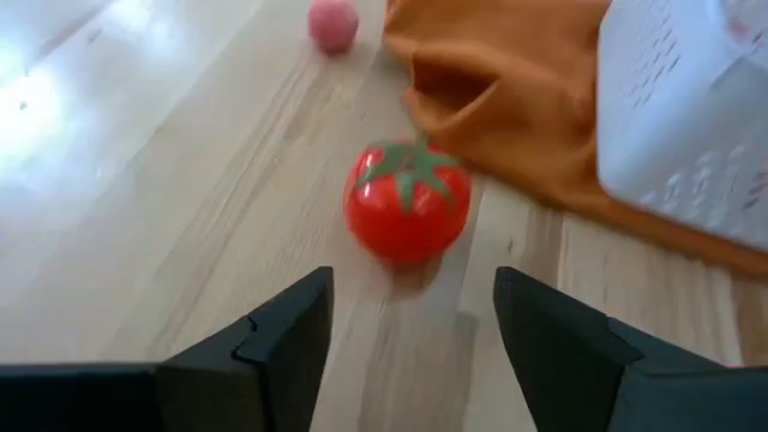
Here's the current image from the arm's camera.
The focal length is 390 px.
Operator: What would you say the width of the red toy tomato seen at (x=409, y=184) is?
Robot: Maybe 5.0 centimeters.
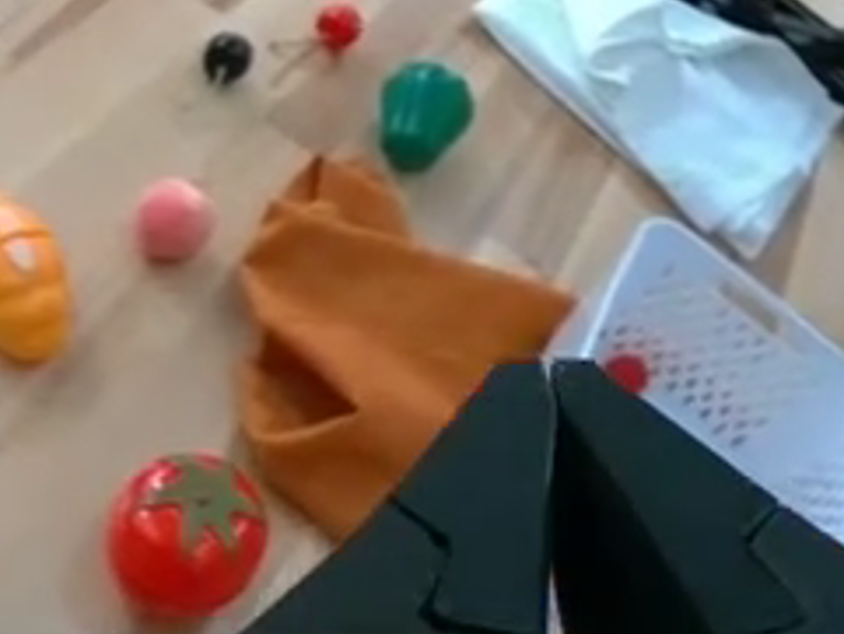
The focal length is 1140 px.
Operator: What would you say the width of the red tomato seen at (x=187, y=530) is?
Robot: Maybe 5.0 centimeters.
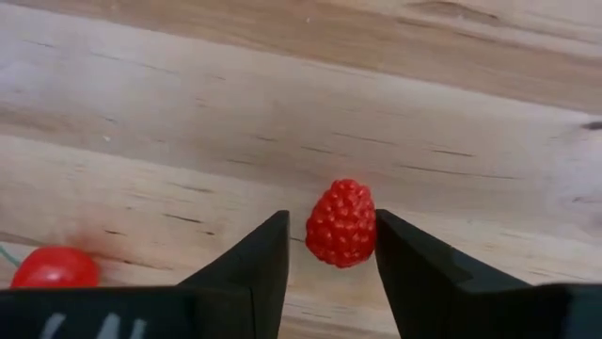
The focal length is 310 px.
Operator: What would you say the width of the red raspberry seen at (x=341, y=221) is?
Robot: Maybe 2.2 centimeters.
